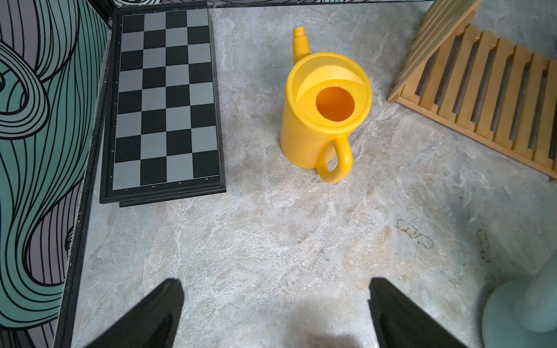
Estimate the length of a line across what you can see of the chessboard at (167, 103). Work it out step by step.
Real span ≈ 16.2 cm
Opposite edges: (106, 108), (217, 99)
Span in pixels = sqrt((217 - 106)^2 + (108 - 99)^2) = 111 px
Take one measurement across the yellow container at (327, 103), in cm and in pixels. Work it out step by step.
Real span ≈ 8.9 cm
Opposite edges: (285, 100), (368, 112)
Span in pixels = sqrt((368 - 285)^2 + (112 - 100)^2) = 84 px
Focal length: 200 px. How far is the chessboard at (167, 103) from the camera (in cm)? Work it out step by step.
Distance = focal length * real span / span in pixels = 200 * 16.2 / 111 = 29.2 cm
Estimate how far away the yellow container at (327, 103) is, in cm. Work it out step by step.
Distance = focal length * real span / span in pixels = 200 * 8.9 / 84 = 21.2 cm
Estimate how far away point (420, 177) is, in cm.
31.3
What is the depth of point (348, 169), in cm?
21.5
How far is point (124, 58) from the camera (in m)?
0.31
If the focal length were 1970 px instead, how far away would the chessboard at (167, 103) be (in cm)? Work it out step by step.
Distance = focal length * real span / span in pixels = 1970 * 16.2 / 111 = 287.5 cm
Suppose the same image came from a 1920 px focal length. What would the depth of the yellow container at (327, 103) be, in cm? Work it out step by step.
Distance = focal length * real span / span in pixels = 1920 * 8.9 / 84 = 203.4 cm
